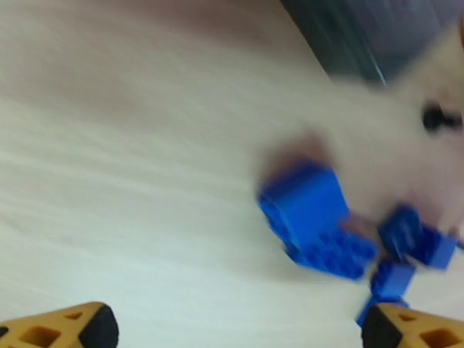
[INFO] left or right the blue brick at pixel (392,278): Right
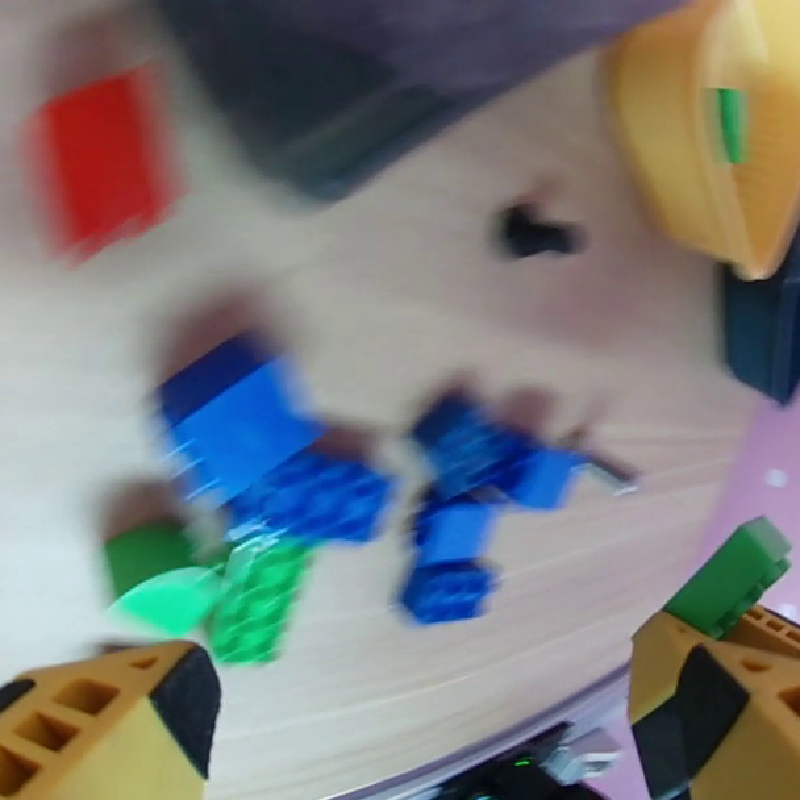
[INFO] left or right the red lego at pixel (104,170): Left
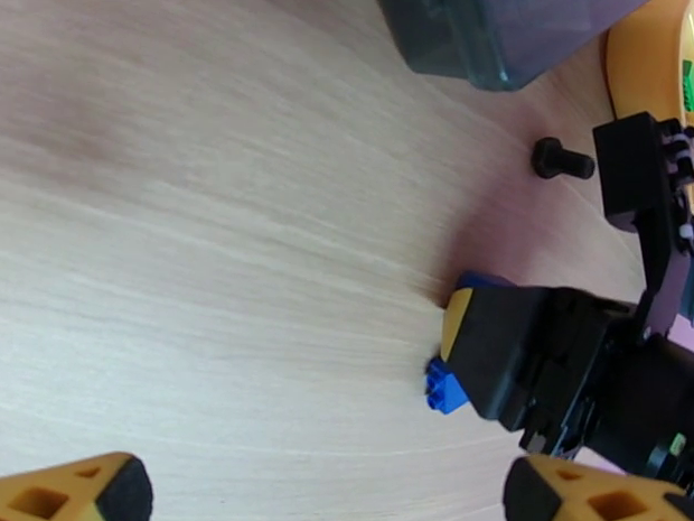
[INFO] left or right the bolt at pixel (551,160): Right
